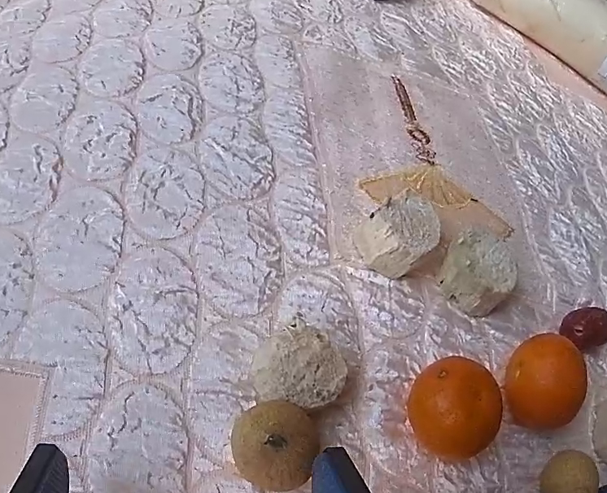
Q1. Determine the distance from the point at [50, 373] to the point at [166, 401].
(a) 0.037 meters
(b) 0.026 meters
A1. (a) 0.037 meters

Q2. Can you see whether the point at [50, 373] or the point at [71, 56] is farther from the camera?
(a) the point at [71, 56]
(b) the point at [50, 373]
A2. (a) the point at [71, 56]

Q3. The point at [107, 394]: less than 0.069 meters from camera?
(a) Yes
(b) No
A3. (b) No

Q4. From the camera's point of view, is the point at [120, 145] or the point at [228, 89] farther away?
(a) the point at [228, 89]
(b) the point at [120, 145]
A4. (a) the point at [228, 89]

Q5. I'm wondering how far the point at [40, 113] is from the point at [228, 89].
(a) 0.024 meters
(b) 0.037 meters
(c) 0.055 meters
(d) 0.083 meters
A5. (d) 0.083 meters

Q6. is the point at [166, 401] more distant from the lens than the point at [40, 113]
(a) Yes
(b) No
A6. (b) No

